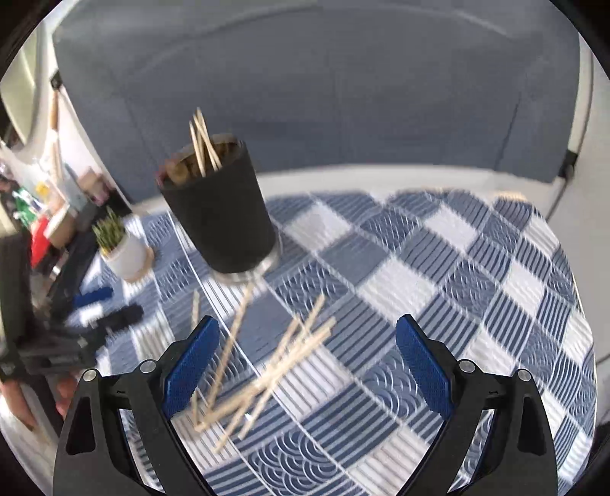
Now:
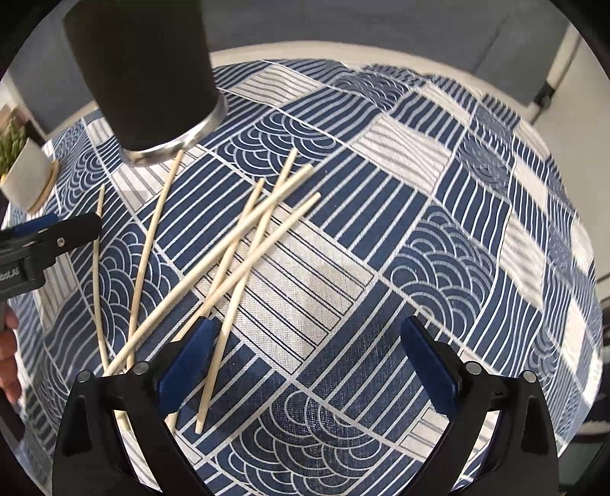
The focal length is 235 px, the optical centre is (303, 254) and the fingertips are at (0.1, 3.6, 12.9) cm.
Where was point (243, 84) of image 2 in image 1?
[294, 223]
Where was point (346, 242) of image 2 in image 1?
[342, 359]
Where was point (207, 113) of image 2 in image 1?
[269, 251]
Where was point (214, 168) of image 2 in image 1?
[271, 300]
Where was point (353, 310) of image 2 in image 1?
[336, 396]
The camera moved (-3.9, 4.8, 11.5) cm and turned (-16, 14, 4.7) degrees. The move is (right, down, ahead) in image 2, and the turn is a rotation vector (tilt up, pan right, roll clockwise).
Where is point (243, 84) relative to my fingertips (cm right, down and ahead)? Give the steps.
Same point in image 1: (294, 223)
Lens distortion: too large to triangulate
Estimated depth ≈ 20.1 cm
Right of the camera ≈ -6.7 cm
Down from the camera ≈ -18.5 cm
Offset = (right, down, depth) − fingertips = (-6.7, -18.5, 20.1) − (0.1, 3.6, 12.9) = (-6.8, -22.1, 7.2) cm
Would closing now pinch that exact spot? no
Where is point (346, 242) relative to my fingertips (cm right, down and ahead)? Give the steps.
Same point in image 1: (342, 359)
Lens distortion: too large to triangulate
Estimated depth ≈ 13.7 cm
Right of the camera = (x − centre x) × depth ÷ focal length = (346 − 303) × 13.7 ÷ 235 = 2.5 cm
Down from the camera = (y − centre y) × depth ÷ focal length = (242 − 254) × 13.7 ÷ 235 = -0.7 cm
Offset = (right, down, depth) − fingertips = (2.5, -0.7, 13.7) − (0.1, 3.6, 12.9) = (2.4, -4.3, 0.8) cm
Would closing now pinch that exact spot? no
